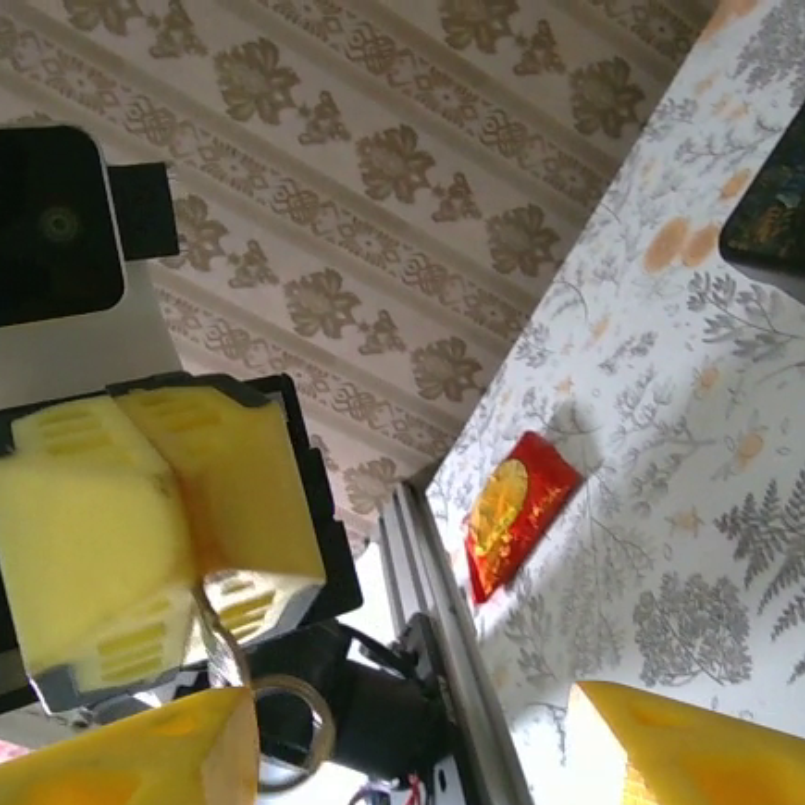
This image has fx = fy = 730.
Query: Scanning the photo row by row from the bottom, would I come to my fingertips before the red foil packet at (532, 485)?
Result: Yes
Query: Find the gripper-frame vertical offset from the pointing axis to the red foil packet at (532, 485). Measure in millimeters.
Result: Down: 146 millimeters
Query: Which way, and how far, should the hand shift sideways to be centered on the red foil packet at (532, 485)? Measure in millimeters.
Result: Right: 83 millimeters
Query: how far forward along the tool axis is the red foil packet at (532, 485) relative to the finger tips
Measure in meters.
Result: 0.333 meters
